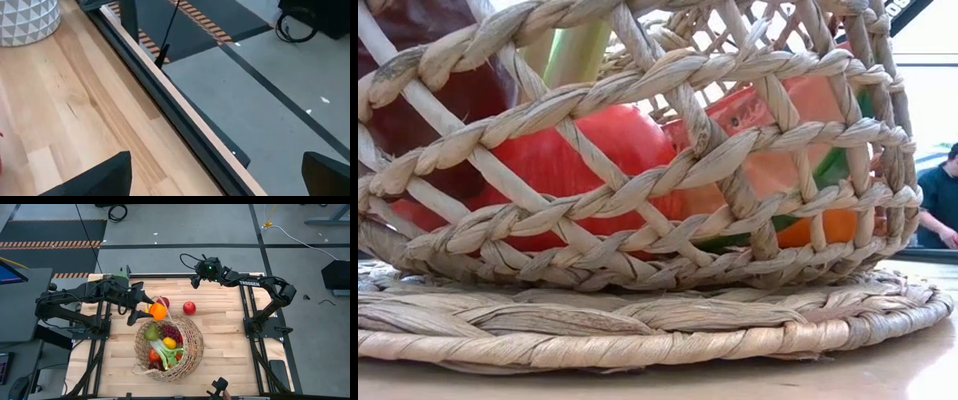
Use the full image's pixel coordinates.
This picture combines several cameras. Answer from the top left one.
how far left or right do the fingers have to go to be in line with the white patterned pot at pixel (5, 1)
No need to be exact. From here, 27 cm to the left.
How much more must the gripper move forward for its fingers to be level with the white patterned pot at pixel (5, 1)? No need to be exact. Roughly 28 cm.
